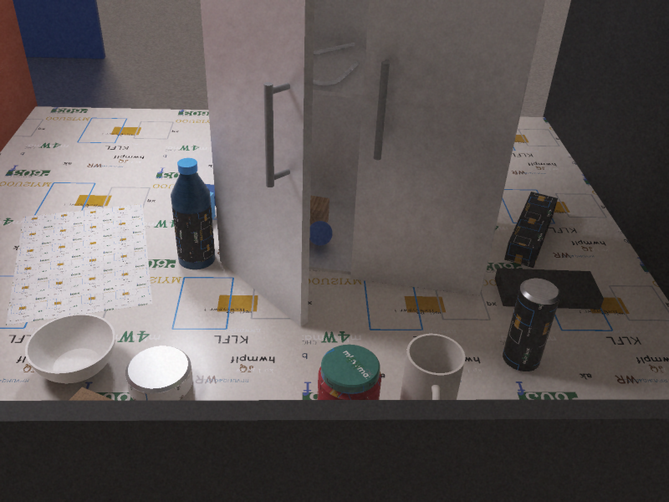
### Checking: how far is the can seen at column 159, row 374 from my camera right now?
87.6 cm

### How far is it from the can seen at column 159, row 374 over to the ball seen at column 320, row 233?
38.8 cm

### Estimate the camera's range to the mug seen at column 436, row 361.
86.9 cm

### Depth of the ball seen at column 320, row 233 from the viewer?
114.4 cm

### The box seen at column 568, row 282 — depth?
108.7 cm

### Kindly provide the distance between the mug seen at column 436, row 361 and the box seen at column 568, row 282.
34.1 cm

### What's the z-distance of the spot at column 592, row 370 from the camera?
96.3 cm

